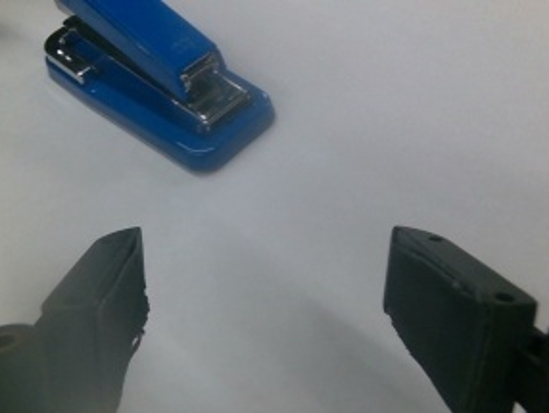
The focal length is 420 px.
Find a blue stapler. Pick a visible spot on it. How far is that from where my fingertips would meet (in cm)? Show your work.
Where the fingertips would meet: at (260, 262), depth ≈ 11.2 cm
Blue stapler: at (139, 64), depth ≈ 17.3 cm
Ahead = object depth - fingertip depth = 17.3 - 11.2 = 6.1 cm
Right of the fingertips ≈ -4.6 cm
Down from the fingertips ≈ -7.8 cm
Straight-line distance = sqrt(ahead^2 + right^2 + down^2) = sqrt(6.1^2 + (-4.6)^2 + (-7.8)^2) = 10.9 cm
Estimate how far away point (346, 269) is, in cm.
14.3
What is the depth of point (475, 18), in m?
0.206
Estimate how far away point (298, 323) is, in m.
0.135
